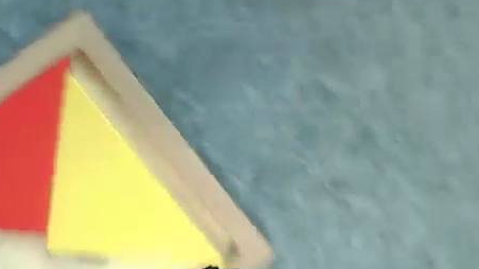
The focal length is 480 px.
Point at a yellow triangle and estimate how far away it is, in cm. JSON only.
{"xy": [113, 212], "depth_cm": 18.0}
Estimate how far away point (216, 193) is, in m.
0.187
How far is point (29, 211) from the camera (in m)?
0.176
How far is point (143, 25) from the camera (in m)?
0.187
